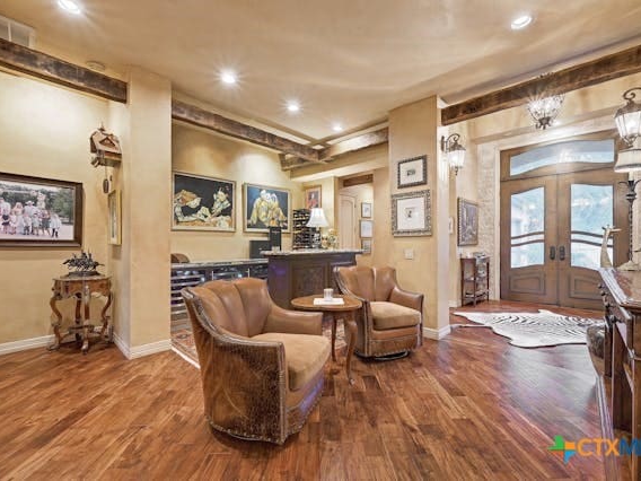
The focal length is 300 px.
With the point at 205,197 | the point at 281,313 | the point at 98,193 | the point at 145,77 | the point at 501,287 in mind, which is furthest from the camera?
the point at 501,287

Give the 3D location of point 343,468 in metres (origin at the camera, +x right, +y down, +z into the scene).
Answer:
(0.13, 1.25, 1.66)

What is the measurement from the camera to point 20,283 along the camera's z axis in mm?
3480

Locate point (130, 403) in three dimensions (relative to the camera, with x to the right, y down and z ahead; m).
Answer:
(-1.48, 1.27, 2.36)

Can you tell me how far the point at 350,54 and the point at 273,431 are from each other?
3.27 metres

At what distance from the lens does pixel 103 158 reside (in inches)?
131

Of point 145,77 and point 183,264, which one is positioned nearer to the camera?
point 145,77

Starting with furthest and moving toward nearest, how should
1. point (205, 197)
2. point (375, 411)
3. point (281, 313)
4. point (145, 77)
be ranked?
point (205, 197) > point (145, 77) > point (281, 313) > point (375, 411)

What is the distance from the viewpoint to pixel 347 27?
2.61 meters

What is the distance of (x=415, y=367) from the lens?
305 cm

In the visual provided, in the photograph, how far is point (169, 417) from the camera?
218 centimetres

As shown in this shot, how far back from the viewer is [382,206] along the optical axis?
22.4 ft

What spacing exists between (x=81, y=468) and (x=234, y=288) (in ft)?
4.37

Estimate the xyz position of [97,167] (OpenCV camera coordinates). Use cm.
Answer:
(-290, -95, 396)

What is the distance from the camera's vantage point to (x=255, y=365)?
181 cm

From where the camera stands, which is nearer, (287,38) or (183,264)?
(287,38)

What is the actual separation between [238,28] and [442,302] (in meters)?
3.78

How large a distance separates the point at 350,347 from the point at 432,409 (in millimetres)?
792

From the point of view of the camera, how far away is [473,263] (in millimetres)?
5773

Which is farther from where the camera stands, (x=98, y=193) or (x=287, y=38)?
(x=98, y=193)

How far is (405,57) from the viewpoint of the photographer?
3050 millimetres

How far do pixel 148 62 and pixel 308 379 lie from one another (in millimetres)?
3433

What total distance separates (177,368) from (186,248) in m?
2.57
